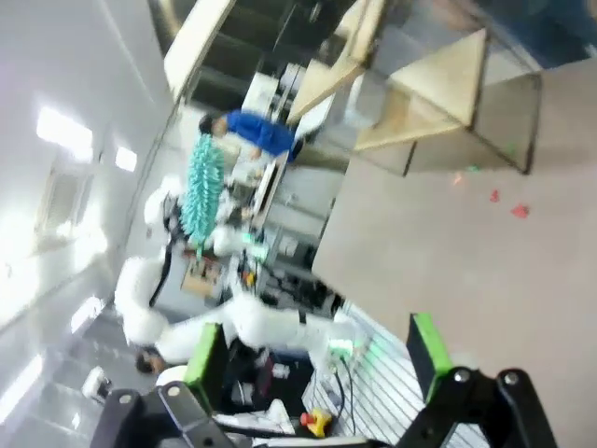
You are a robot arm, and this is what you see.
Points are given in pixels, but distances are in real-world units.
Q1. Measure how far the spot at pixel (253, 220) and the spot at pixel (47, 313) are from each other.
A1. 2.36 meters.

Q2. Measure how far the spot at pixel (101, 216) and the spot at pixel (316, 382) are from each other.
A2. 3.49 meters.

Q3. Measure how far the spot at pixel (502, 330) and the spot at pixel (286, 231) are from each other.
A3. 2.13 meters.

Q4. Which is nearer in depth, the spot at pixel (101, 216) or the spot at pixel (286, 231)?
A4. The spot at pixel (286, 231).

Q5. Is it more than 0.26 meters from the camera to the spot at pixel (502, 330)? (Y/N)
A5. Y.

Q6. From where the camera sits, does the spot at pixel (47, 313) lie nearer than the spot at pixel (316, 382)? (Y/N)
A6. N.

Q7. Determine whether the spot at pixel (203, 151) is positioned at a distance of less than 2 meters from the camera. (Y/N)
A7. Y.

